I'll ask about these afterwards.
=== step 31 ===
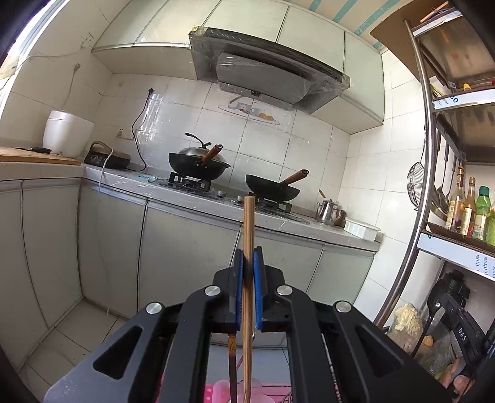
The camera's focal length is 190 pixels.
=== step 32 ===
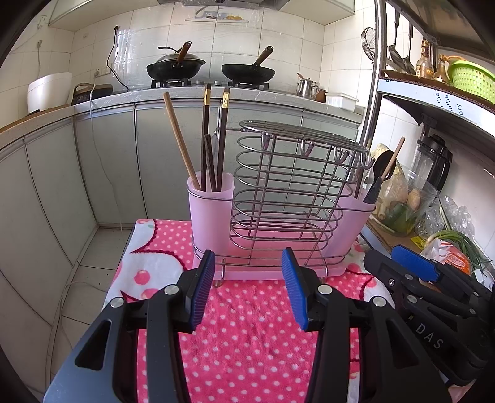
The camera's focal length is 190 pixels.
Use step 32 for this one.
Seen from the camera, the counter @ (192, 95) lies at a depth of 67.8cm.
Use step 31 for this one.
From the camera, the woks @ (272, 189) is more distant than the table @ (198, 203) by 24.1cm.
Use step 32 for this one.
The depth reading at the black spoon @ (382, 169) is 23.9cm.
